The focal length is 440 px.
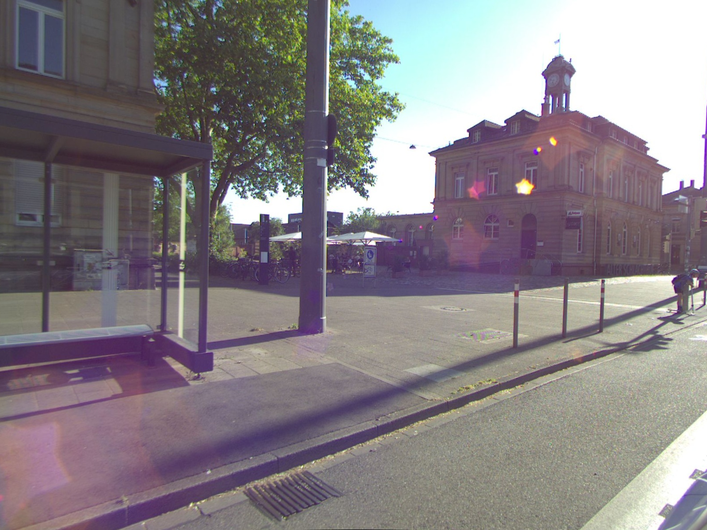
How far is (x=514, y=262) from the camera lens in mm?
31835

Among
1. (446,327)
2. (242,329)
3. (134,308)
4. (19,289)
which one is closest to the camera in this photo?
(242,329)

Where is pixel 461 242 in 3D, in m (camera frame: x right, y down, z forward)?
(9.36, -1.88, 37.67)

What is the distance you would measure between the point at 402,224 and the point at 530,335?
1702 inches

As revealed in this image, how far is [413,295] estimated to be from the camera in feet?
49.5

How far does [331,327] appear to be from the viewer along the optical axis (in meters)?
7.93

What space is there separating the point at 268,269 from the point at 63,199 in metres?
7.36

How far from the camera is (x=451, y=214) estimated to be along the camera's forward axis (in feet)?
126

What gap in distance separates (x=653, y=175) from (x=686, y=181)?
3839 cm

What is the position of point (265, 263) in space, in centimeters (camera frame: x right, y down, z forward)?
(-347, -5, 1742)

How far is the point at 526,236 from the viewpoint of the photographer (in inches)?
1312

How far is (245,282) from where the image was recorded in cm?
1767

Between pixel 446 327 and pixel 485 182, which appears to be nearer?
pixel 446 327

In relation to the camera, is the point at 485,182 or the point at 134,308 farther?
the point at 485,182

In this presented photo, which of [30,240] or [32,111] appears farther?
[30,240]

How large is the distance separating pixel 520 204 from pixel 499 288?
15.2 metres

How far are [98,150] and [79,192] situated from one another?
8109mm

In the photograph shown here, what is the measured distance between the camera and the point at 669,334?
912cm

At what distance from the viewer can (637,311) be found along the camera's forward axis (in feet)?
40.9

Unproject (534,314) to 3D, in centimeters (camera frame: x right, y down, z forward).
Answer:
(465, 123, 1126)

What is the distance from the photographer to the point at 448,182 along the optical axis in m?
38.8

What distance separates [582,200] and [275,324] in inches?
1210

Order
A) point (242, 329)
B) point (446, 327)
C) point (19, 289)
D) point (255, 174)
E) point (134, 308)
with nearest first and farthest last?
point (242, 329)
point (446, 327)
point (134, 308)
point (19, 289)
point (255, 174)
